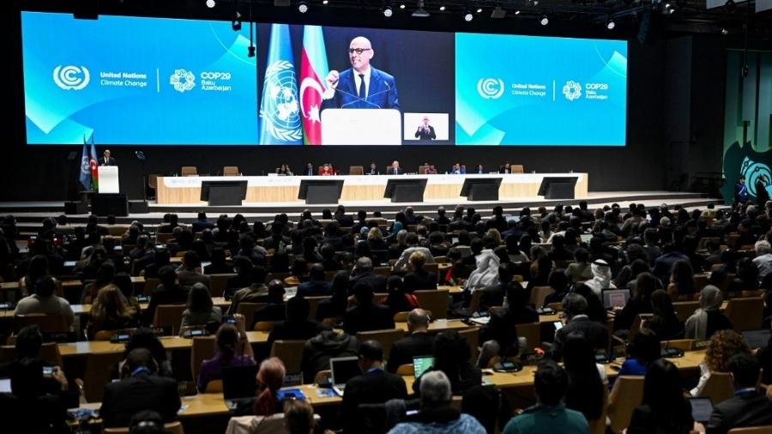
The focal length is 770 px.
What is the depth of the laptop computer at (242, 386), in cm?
485.9
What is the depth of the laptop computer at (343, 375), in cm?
516.4
